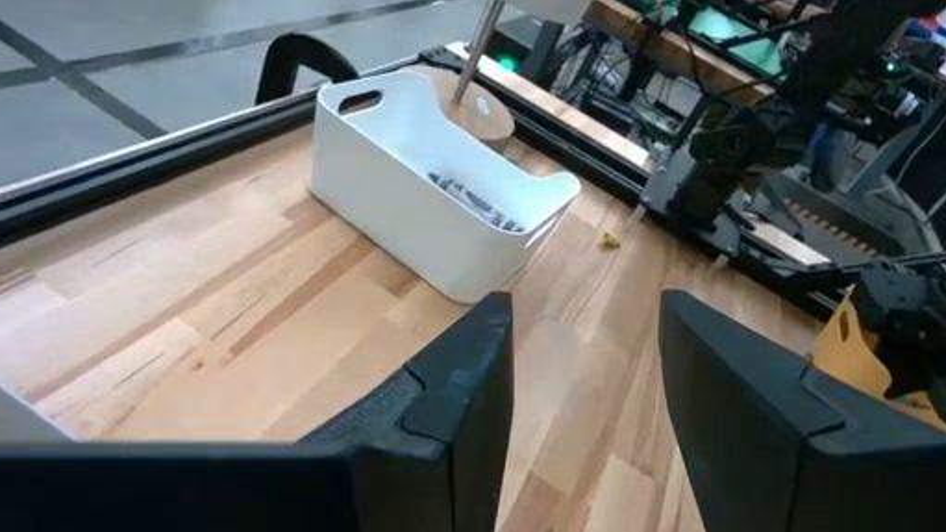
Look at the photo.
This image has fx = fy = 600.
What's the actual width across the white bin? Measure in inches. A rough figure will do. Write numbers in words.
eight inches

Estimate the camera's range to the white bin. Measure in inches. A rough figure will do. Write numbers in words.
seventeen inches

